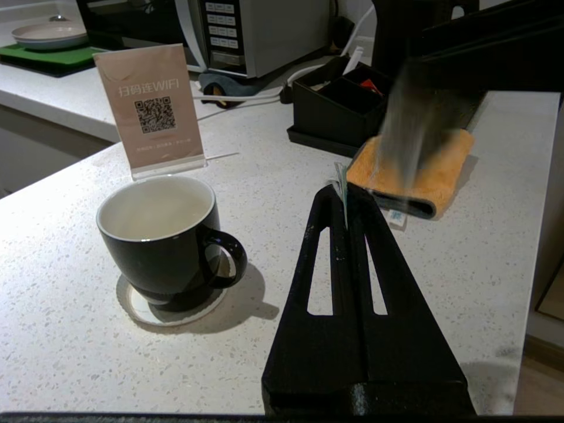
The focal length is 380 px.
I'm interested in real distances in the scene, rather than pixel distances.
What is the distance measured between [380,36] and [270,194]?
35.5cm

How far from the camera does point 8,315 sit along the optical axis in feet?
1.16

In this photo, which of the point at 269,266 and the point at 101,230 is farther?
the point at 269,266

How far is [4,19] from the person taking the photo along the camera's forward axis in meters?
1.35

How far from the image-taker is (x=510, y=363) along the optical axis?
28.8cm

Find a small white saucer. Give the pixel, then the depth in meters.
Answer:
(139,302), 0.354 meters

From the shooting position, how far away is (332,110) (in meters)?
0.52

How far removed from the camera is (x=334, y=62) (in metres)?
0.61

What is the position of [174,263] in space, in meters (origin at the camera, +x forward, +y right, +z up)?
(0.299, -0.082, -0.040)

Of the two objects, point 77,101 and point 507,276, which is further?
point 77,101

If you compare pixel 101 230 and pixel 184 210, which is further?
pixel 184 210

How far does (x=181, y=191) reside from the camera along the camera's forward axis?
1.124 ft

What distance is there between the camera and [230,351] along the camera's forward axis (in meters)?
0.31

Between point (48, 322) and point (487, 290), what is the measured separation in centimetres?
40.1

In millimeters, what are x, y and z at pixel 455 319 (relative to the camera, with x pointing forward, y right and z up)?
(323, 153, -95)

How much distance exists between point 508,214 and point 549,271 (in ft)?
2.40

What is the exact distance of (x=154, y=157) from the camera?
20.86 inches

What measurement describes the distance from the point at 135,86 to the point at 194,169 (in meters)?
0.13
